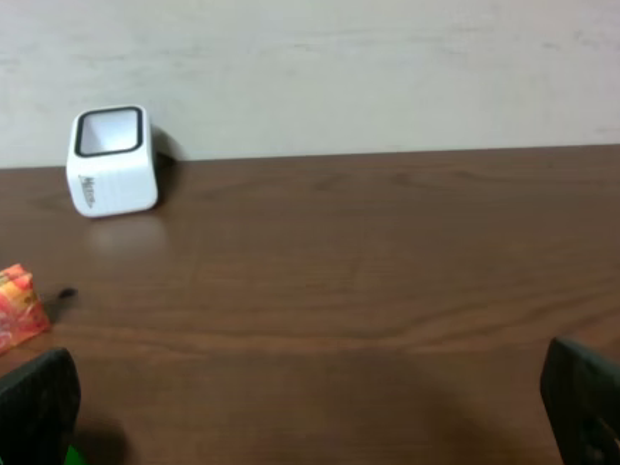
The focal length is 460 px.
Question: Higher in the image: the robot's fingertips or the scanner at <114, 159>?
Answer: The scanner at <114, 159> is higher in the image.

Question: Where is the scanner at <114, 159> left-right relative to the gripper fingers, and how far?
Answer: It comes to 0.195 m left.

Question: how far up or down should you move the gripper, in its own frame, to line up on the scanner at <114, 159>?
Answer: Shift 0.072 m down.

